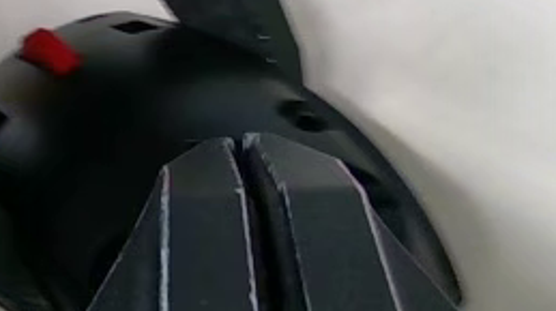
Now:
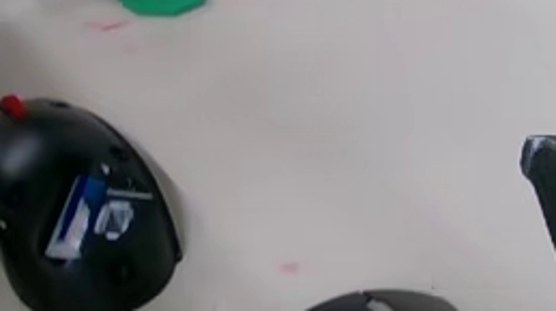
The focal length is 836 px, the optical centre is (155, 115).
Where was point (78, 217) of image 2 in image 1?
hidden
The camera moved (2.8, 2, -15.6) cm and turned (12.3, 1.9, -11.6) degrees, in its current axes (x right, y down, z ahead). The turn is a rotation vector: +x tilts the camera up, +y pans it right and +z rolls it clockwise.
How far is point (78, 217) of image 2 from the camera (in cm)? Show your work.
Match in image 1: hidden, so can't triangulate
Depth by eye ~ 27.7 cm
